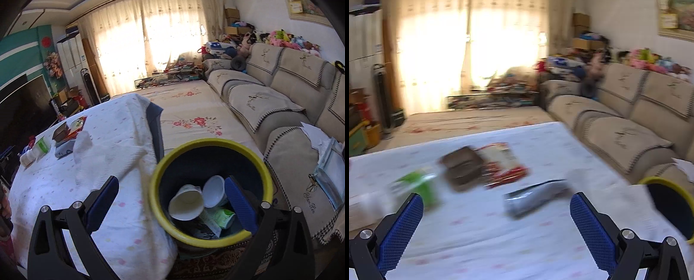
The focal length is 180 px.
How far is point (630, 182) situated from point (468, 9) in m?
2.766

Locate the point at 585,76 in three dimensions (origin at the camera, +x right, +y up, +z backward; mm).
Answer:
(850, 813, -2177)

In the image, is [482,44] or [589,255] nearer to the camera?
[589,255]

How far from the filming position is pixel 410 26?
6.221ft

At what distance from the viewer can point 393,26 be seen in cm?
178.3

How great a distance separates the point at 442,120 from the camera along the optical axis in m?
1.976

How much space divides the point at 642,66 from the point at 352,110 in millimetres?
3110

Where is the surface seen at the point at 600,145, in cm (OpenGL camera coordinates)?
(59.5, -3.4, -129.5)

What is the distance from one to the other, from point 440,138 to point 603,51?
2278 mm

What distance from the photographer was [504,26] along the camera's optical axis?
2.316 m

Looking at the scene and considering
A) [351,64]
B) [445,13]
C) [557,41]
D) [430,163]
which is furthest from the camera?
[557,41]

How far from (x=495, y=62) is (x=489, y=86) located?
385 mm

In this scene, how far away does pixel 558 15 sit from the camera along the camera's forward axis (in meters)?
2.374

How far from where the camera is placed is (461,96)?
238.6 centimetres

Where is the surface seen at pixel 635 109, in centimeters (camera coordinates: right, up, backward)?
(113.7, 29.8, -153.5)

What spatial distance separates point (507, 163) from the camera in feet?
1.057

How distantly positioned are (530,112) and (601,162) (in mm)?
1945

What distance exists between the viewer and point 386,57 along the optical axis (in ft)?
6.080

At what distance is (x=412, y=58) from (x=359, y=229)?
8.892 feet

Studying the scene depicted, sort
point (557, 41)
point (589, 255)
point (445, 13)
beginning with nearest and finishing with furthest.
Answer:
point (589, 255)
point (445, 13)
point (557, 41)

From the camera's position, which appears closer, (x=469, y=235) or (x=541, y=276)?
(x=541, y=276)

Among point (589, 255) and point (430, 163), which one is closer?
point (589, 255)

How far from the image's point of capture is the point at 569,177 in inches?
12.77
